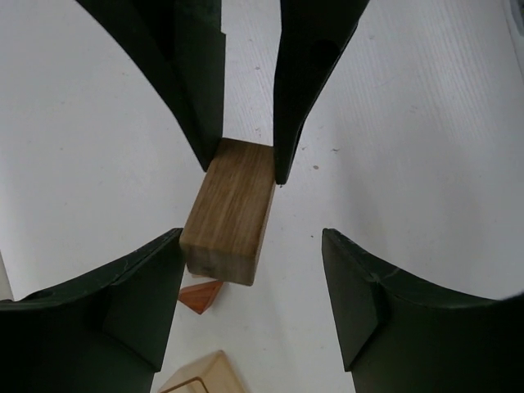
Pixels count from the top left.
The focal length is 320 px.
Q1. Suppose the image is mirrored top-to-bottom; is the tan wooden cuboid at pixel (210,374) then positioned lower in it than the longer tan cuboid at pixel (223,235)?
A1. No.

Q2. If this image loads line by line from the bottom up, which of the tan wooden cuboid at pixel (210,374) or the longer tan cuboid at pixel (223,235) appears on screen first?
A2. The tan wooden cuboid.

